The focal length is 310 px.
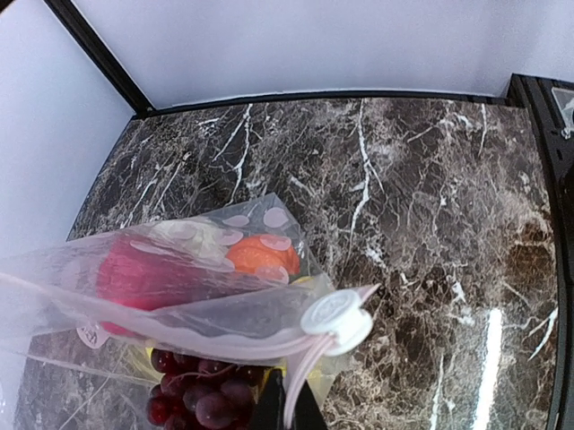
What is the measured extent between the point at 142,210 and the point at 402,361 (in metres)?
0.390

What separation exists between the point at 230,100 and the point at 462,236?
443 millimetres

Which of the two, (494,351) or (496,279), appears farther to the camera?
(496,279)

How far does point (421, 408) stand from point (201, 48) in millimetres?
583

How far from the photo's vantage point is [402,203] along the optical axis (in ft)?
0.999

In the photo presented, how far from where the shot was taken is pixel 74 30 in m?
0.420

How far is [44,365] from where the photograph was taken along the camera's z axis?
1.150ft

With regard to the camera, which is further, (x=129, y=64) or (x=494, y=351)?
(x=129, y=64)

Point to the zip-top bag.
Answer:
[178, 305]

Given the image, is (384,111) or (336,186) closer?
(336,186)

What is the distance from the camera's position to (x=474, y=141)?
1.010 feet

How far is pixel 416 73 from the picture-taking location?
408 mm

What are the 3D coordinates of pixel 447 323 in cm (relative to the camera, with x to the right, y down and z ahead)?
(14.9, 9.6, 23.5)

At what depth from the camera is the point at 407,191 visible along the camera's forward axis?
309 millimetres

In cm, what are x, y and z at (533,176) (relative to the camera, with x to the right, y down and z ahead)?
(28.6, -4.4, 26.3)

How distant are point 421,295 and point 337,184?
151mm

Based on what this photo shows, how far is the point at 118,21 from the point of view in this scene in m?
0.429

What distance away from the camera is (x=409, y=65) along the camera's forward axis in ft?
1.318

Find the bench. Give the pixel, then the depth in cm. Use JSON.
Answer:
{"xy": [430, 178], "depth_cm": 30.7}
